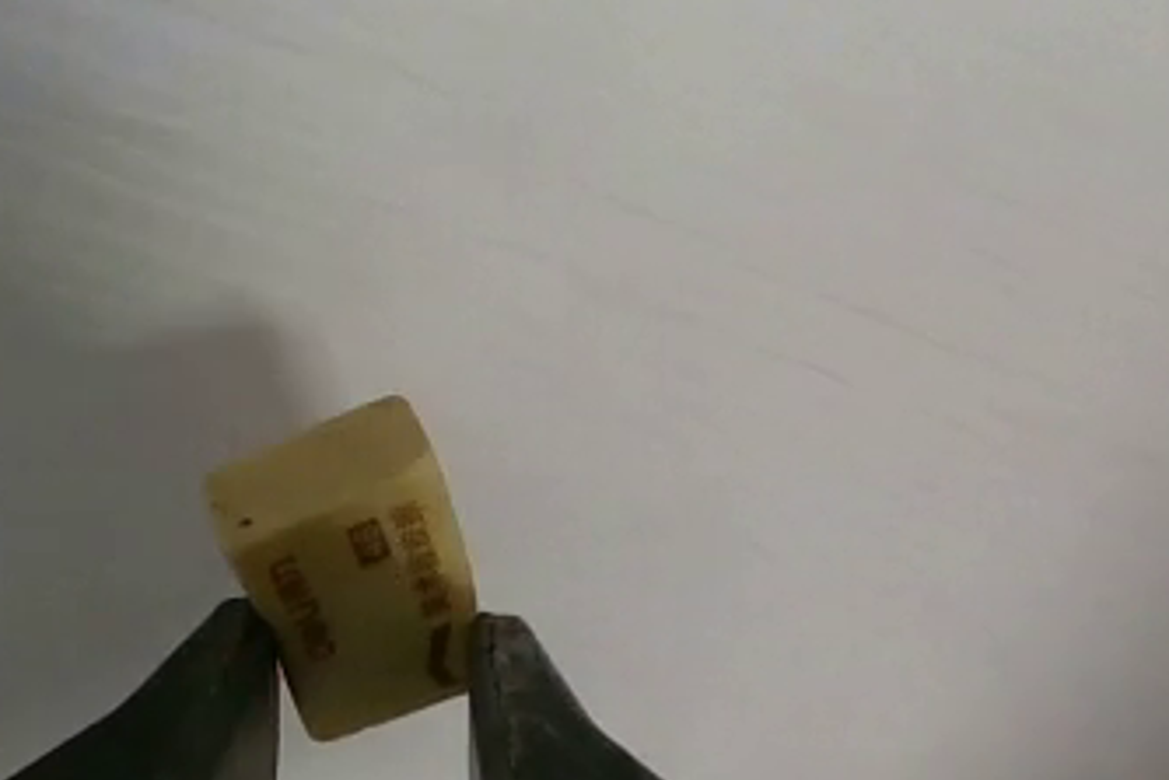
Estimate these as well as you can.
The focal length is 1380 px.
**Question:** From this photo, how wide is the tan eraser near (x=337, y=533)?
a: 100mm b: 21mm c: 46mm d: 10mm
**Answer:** b

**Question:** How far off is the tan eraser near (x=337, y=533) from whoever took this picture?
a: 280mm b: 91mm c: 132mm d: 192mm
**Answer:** c

